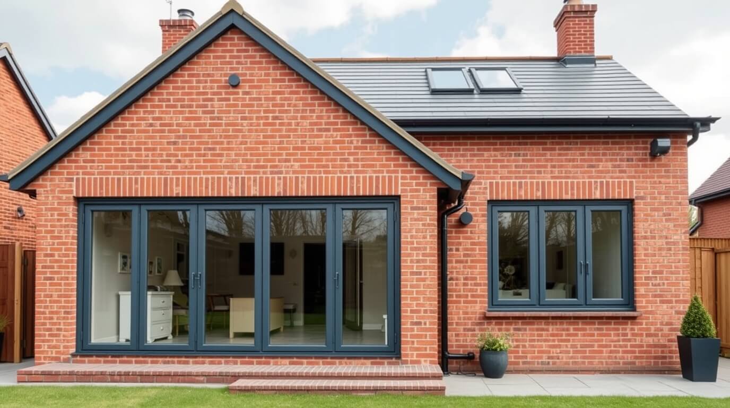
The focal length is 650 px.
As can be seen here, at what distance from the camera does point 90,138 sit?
913 cm

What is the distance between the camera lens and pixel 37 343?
354 inches

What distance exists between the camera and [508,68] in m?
12.6

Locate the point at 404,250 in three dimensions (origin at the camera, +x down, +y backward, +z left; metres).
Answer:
(0.64, -8.89, -0.54)

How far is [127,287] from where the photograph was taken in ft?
30.5

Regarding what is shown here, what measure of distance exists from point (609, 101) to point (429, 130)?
10.2ft

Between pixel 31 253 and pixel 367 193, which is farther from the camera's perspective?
pixel 31 253

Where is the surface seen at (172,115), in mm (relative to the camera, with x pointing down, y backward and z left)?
(-1258, -9141, 2723)

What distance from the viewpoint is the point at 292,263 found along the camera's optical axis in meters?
9.05

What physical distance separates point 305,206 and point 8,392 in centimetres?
441

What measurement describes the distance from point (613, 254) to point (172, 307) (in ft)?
22.1

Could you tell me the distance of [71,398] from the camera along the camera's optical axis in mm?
7656

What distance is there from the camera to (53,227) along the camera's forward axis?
9.09 m

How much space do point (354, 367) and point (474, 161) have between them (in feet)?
12.1

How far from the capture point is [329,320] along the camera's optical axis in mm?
9047

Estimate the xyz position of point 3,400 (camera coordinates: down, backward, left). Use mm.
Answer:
(2305, -7570, 4234)

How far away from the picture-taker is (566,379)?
30.7 feet

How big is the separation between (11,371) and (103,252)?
8.11 feet

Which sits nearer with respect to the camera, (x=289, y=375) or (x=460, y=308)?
(x=289, y=375)

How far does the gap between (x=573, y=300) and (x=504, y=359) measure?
159 cm

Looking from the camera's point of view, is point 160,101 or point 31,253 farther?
point 31,253
